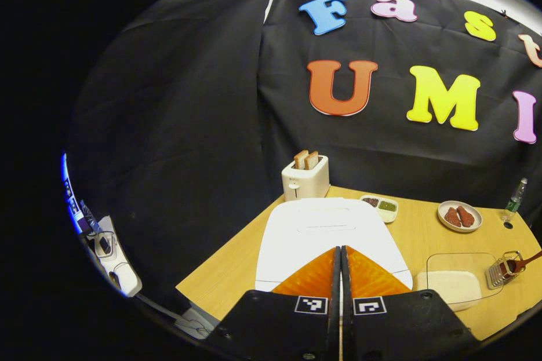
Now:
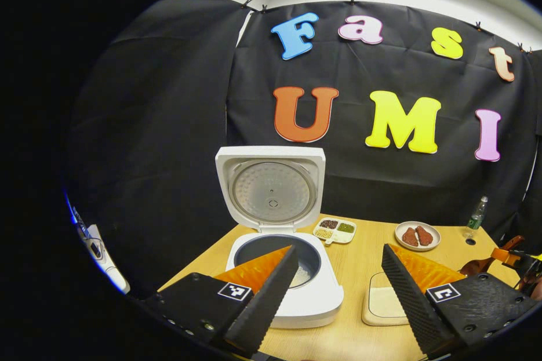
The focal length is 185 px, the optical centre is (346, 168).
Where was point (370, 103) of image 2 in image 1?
[411, 77]
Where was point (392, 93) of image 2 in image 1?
[432, 68]
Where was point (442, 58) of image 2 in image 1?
[477, 39]
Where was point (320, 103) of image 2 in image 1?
[359, 76]
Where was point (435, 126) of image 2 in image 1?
[476, 103]
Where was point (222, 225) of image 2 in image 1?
[252, 208]
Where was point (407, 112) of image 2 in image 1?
[448, 88]
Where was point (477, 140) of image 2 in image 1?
[516, 121]
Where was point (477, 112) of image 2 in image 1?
[514, 93]
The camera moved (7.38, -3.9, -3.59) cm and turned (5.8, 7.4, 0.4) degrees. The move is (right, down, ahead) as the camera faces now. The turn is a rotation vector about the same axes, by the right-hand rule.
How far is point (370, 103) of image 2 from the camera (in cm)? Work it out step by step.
Same point in image 1: (411, 77)
Lens distortion: too large to triangulate
Estimated depth ≈ 77.6 cm
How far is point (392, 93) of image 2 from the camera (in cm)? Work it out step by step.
Same point in image 1: (432, 68)
Lens distortion: too large to triangulate
Estimated depth ≈ 75.4 cm
